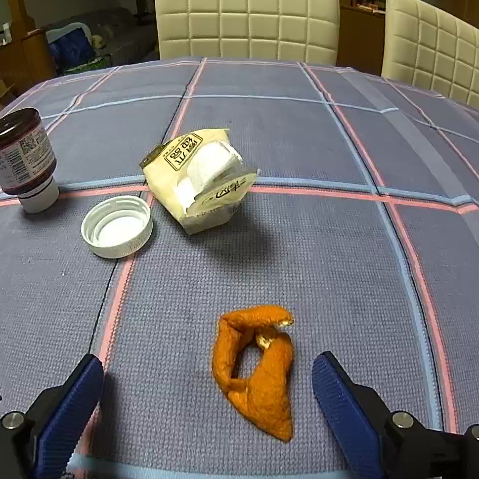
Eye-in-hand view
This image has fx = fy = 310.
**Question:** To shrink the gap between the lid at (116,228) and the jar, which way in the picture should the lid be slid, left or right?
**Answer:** Left

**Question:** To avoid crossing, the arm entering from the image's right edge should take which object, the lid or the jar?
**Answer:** The lid

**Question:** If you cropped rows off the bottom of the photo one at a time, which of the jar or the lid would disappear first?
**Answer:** The lid

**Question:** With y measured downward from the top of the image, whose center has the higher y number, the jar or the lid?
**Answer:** The lid

